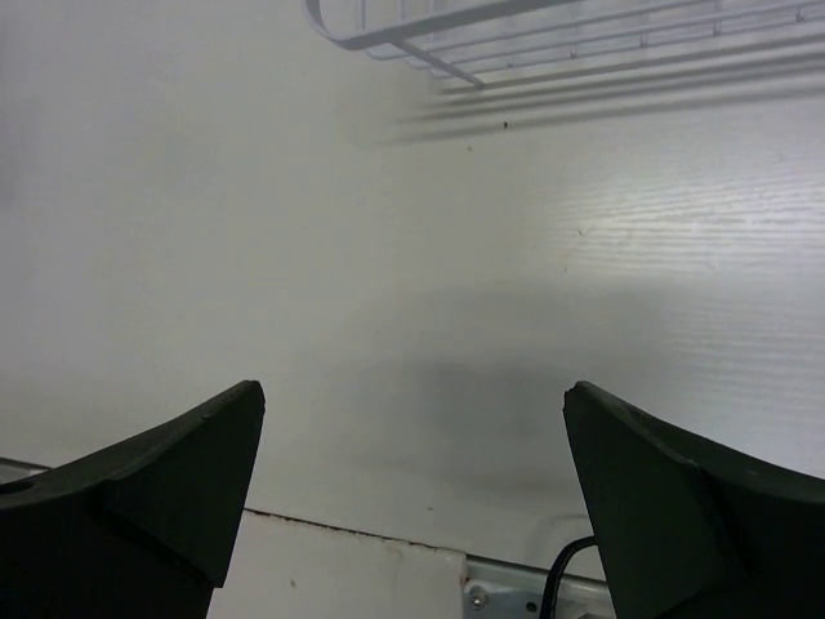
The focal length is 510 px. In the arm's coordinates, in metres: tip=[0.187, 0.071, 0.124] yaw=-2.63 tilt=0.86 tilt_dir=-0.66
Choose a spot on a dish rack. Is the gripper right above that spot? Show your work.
Dish rack: pixel (465, 39)
Spot straight below the gripper: (519, 335)
Error right in the image ≈ -0.030 m
Error up in the image ≈ 0.161 m
Image right, in the arm's axes = (cos(yaw), sin(yaw)) = (cos(-2.63), sin(-2.63)) = (-0.872, -0.490)
Image up, in the arm's axes = (-sin(yaw), cos(yaw)) = (0.490, -0.872)
Move = error right * image right + error up * image up = -0.030 * (-0.872, -0.490) + 0.161 * (0.490, -0.872) = (0.105, -0.126) m
Goal = tip + move = (0.187, 0.071) + (0.105, -0.126) = (0.292, -0.055) m
Length of the move = sqrt(0.105^2 + (-0.126)^2) = 0.164 m
Lined up (within 0.02 m)? 0.164 >= 0.02, so no
